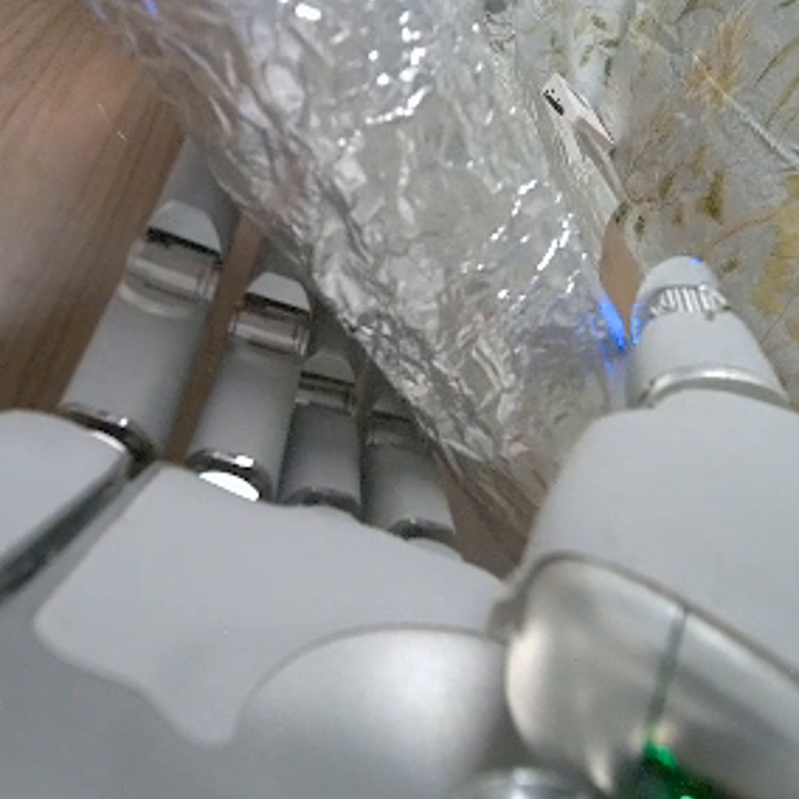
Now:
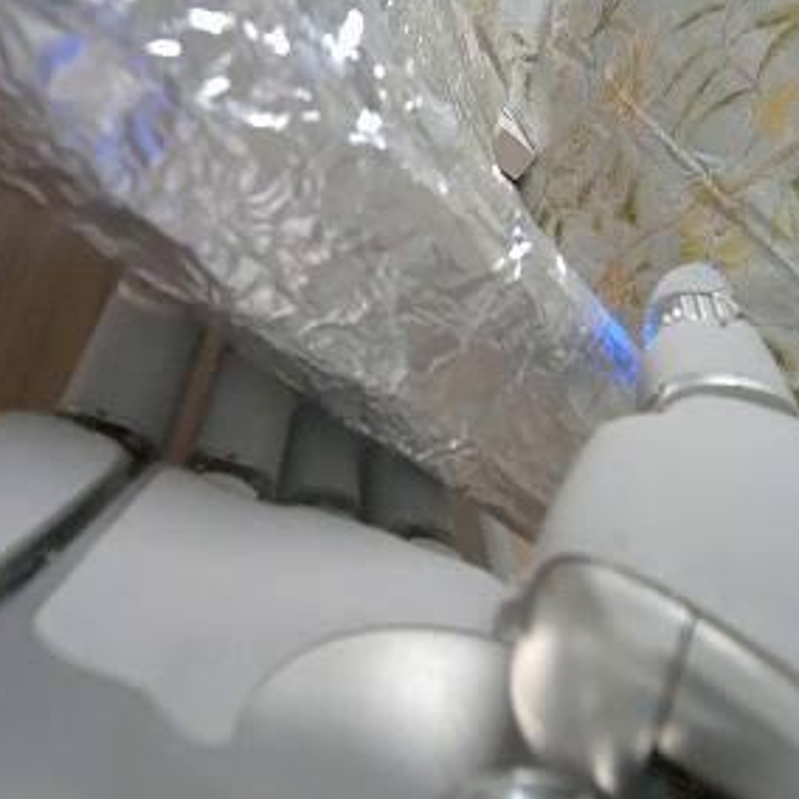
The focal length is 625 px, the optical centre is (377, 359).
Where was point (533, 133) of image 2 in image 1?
[611, 122]
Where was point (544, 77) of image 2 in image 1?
[625, 62]
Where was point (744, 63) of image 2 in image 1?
out of view
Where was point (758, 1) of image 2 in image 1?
out of view
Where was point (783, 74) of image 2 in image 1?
out of view
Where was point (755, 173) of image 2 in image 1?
out of view
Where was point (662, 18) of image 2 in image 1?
out of view
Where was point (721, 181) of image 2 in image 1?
out of view
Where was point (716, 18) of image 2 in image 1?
out of view
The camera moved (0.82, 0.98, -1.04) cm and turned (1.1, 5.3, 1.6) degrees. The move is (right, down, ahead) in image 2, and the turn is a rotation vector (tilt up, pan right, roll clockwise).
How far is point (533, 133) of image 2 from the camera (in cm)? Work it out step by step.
In image 1: (611, 122)
Lens distortion: small, but non-square pixels can throw off triangulation
Depth: about 83.8 cm
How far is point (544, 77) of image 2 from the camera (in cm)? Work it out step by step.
In image 1: (625, 62)
Lens distortion: small, but non-square pixels can throw off triangulation
Depth: about 84.1 cm
